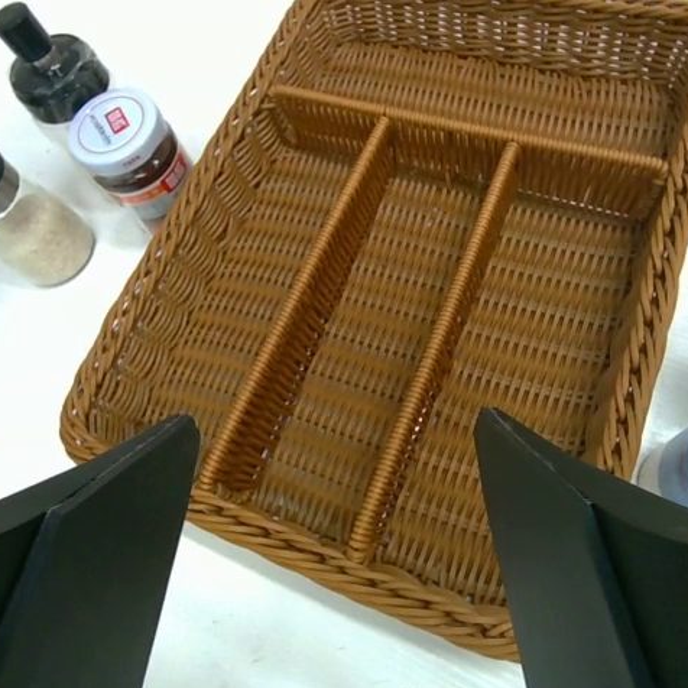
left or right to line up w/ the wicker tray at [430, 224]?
Right
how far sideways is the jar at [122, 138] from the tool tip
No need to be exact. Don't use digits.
Five inches to the left
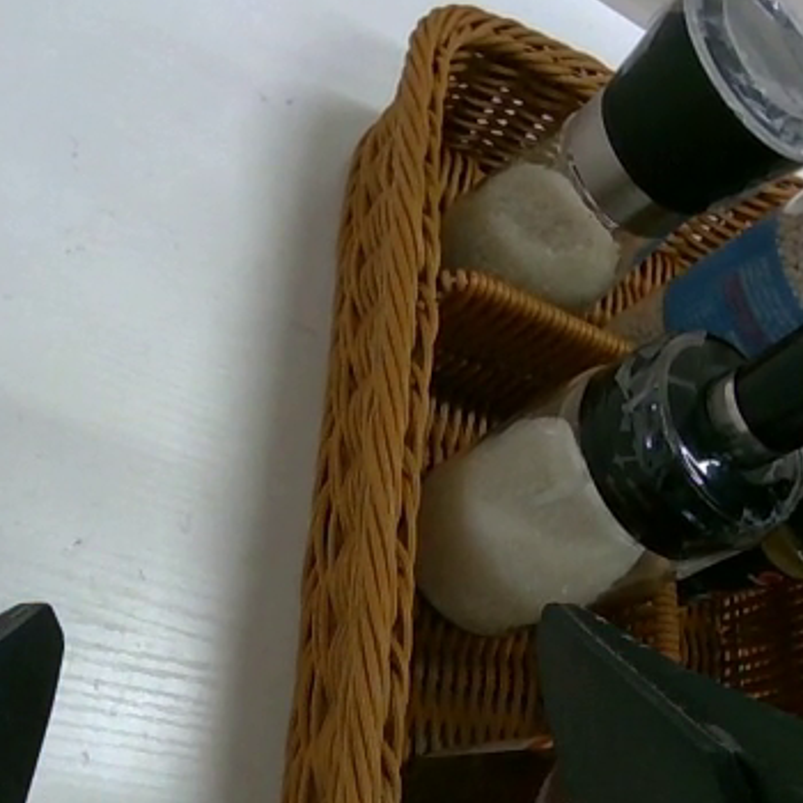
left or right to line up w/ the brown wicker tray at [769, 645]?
Right
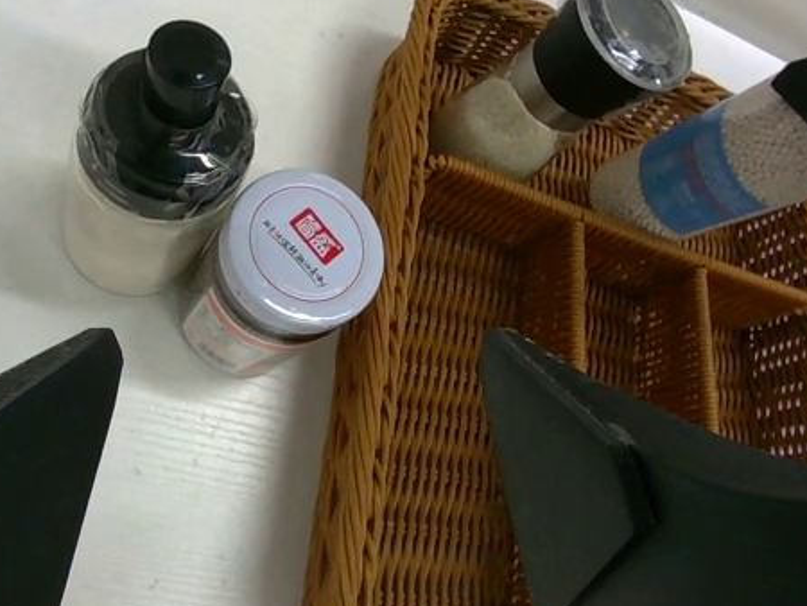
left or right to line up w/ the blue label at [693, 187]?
Right
